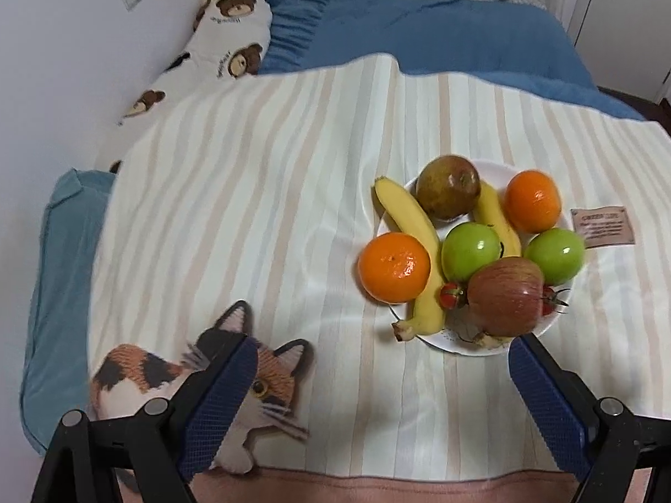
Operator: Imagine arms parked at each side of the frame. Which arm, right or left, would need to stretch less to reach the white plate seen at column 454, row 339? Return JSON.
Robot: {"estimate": "right"}
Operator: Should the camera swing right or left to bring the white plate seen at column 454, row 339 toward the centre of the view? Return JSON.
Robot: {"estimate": "right"}
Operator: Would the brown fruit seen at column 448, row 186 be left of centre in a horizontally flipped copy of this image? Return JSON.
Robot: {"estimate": "yes"}
